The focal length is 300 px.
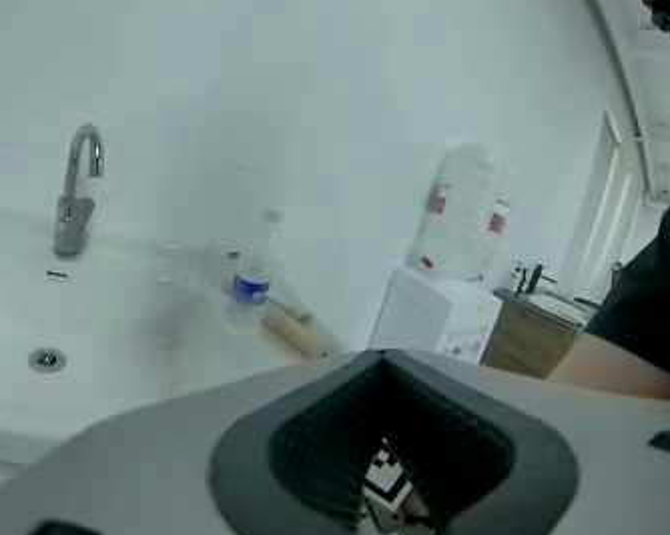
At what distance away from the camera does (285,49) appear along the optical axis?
1.952 ft

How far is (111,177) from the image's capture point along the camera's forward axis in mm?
551

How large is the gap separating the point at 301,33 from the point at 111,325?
762mm

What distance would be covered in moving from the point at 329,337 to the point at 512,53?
132.0cm

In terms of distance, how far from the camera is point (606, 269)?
10.678 feet

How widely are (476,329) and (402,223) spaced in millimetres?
439

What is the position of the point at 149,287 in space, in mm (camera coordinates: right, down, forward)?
(-373, 50, 585)

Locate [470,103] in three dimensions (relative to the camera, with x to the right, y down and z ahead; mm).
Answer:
(493, -599, 929)

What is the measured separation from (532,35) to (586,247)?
8.539ft

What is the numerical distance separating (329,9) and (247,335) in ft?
2.527

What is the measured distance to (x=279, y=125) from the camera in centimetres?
67.4

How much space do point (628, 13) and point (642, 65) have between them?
0.697m

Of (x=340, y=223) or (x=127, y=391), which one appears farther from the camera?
(x=340, y=223)

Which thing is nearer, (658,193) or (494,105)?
(494,105)

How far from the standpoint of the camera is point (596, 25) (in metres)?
1.214

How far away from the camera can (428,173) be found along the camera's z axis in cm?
96.0

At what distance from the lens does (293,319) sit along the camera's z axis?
598mm

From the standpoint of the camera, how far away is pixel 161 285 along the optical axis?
1.958 ft

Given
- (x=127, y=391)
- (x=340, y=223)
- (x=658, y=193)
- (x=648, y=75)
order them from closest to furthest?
(x=127, y=391) < (x=340, y=223) < (x=648, y=75) < (x=658, y=193)

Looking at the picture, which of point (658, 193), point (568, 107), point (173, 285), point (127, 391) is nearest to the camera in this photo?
point (127, 391)

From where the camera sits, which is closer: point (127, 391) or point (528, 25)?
point (127, 391)

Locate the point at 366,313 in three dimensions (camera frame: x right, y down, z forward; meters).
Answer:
(0.107, 0.164, 1.072)

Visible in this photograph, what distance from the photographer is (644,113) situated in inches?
75.44
